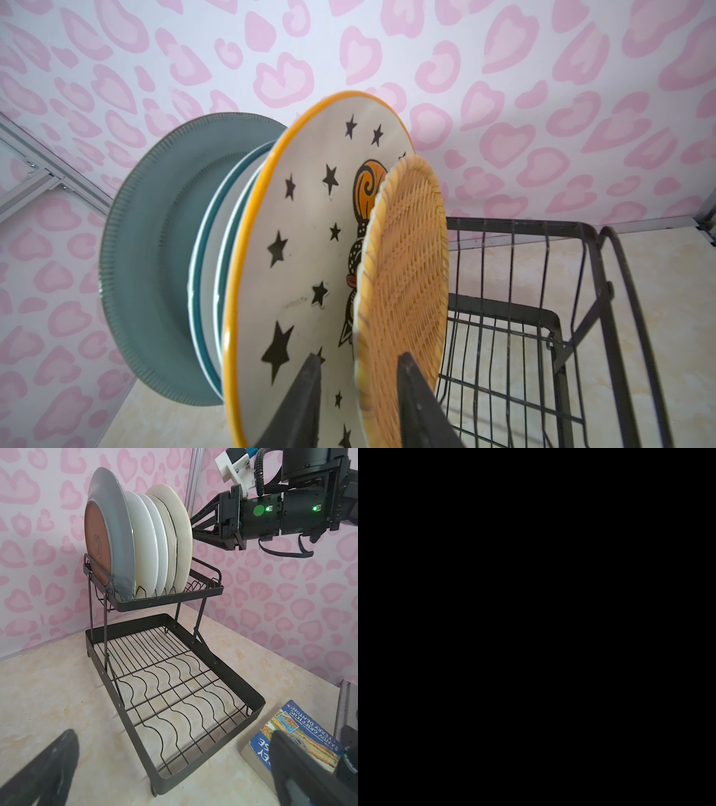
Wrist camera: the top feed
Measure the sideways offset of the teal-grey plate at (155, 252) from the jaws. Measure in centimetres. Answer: left: 12.4 cm
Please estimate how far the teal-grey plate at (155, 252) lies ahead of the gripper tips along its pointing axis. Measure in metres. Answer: 0.073 m
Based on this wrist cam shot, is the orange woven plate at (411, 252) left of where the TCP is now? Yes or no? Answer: no
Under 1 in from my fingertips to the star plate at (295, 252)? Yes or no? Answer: no
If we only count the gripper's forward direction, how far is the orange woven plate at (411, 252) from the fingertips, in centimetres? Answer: 9.2 cm
